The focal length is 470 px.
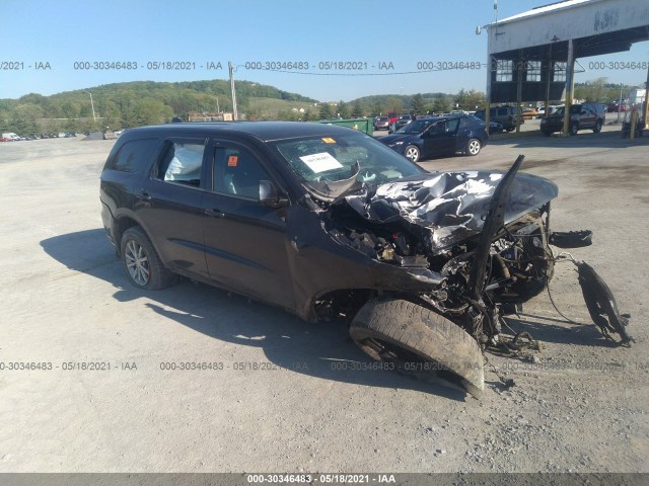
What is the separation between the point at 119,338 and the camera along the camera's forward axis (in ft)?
14.2

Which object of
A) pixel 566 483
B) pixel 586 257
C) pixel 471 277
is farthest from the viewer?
pixel 586 257

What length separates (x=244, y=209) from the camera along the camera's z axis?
396 cm

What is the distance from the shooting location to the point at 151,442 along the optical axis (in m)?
2.91

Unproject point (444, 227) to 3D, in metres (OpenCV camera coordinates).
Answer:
(0.80, -0.11, 3.17)

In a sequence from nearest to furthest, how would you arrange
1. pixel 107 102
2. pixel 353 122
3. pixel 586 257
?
pixel 586 257 < pixel 353 122 < pixel 107 102

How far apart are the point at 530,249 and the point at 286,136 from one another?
2.27 m

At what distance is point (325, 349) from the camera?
12.8 feet

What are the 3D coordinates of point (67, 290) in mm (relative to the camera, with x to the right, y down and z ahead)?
(-3092, 567, 5699)

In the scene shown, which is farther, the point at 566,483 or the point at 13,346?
the point at 13,346

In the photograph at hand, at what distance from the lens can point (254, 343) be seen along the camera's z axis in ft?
13.4

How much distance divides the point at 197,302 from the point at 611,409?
378 cm

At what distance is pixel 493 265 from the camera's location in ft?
12.0

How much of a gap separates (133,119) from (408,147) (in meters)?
42.5

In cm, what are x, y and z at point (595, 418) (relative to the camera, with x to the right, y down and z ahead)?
(163, 106, 285)

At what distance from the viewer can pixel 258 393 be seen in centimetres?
336

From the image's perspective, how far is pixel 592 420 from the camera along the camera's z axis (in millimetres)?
2840

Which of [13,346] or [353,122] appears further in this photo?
[353,122]

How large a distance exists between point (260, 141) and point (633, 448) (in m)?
3.33

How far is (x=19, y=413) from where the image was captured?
10.9ft

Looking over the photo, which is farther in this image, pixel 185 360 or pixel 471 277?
pixel 185 360

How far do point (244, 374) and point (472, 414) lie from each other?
166 centimetres

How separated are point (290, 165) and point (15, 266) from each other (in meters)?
5.13
